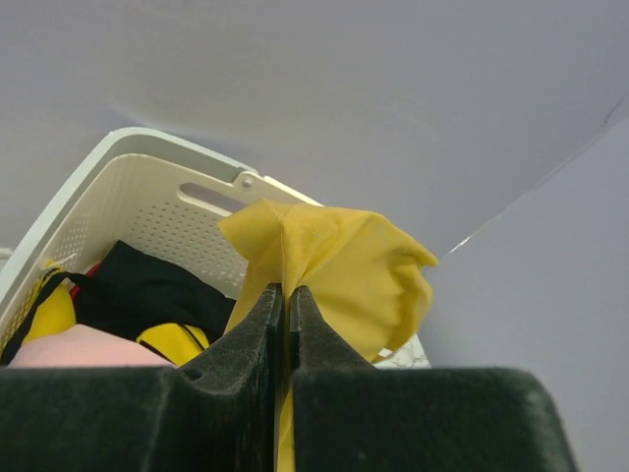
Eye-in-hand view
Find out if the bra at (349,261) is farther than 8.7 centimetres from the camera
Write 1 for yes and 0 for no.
1
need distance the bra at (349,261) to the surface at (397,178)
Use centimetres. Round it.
39 centimetres
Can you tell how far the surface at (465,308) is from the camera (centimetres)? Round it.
70 centimetres
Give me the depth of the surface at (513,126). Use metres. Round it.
0.52 metres
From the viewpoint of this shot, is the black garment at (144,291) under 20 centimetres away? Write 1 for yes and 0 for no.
0
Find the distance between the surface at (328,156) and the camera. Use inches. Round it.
19 inches
